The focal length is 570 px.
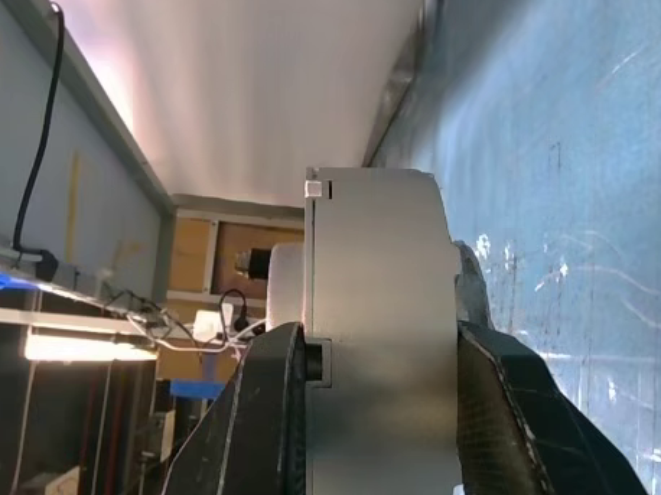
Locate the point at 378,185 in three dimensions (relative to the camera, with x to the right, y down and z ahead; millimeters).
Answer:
(9, -11, 108)

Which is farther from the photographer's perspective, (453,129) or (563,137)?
(453,129)

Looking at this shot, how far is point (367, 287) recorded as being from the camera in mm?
95

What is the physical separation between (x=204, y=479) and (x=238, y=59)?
792mm

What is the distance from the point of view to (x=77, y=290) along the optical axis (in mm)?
734

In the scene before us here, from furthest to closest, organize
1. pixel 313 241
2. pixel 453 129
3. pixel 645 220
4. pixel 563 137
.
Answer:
pixel 453 129 → pixel 563 137 → pixel 645 220 → pixel 313 241

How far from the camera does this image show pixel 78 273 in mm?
725

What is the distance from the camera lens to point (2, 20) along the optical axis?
0.518 m

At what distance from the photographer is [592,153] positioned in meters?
0.262

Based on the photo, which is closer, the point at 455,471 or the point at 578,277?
the point at 455,471

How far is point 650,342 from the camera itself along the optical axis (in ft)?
0.649

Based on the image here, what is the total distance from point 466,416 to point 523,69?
1.046 ft

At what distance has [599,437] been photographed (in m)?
0.067

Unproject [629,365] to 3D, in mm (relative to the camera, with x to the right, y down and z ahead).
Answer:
(109, 43, 208)

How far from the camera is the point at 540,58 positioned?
0.333m

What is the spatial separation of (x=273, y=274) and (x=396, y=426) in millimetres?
38

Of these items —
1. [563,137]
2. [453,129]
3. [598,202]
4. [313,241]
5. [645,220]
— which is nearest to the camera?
[313,241]

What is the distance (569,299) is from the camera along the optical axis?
260 millimetres

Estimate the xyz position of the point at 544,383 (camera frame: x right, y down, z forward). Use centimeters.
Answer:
(2.8, 1.8, 7.3)

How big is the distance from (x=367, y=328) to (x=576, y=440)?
36 millimetres

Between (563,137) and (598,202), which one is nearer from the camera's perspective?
(598,202)

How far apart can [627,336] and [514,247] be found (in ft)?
0.411

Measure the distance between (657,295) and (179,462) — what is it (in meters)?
0.187
